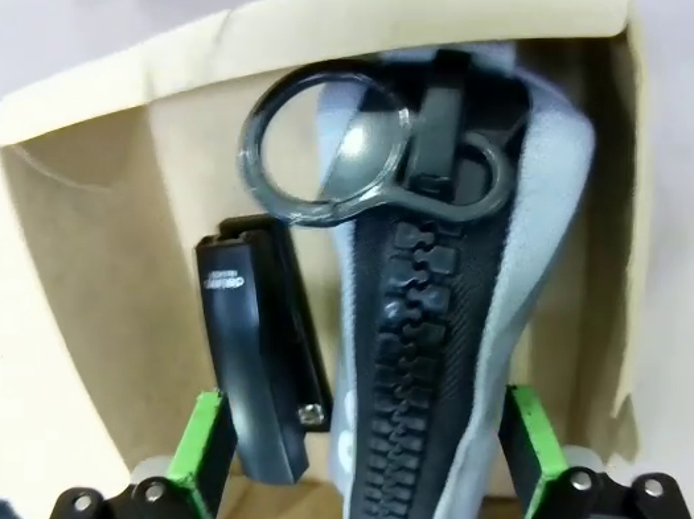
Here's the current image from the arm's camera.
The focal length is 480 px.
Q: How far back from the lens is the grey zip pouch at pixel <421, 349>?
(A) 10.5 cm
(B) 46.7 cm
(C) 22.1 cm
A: (A) 10.5 cm
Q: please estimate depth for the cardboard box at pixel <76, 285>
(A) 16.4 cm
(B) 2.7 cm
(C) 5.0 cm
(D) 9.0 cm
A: (A) 16.4 cm
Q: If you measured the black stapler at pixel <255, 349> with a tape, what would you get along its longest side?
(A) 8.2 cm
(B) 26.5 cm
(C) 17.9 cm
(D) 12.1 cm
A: (D) 12.1 cm
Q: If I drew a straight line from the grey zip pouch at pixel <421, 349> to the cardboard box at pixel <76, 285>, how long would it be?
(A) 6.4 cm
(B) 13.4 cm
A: (B) 13.4 cm
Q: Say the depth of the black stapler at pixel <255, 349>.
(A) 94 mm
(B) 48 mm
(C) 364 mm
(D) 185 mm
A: (D) 185 mm
